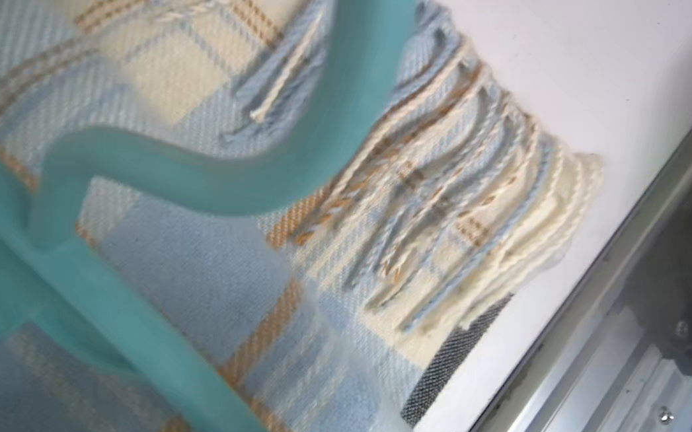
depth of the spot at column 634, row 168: 293 mm
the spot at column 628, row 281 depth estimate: 278 mm
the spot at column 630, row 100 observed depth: 299 mm
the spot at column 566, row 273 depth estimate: 264 mm
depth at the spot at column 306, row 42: 176 mm
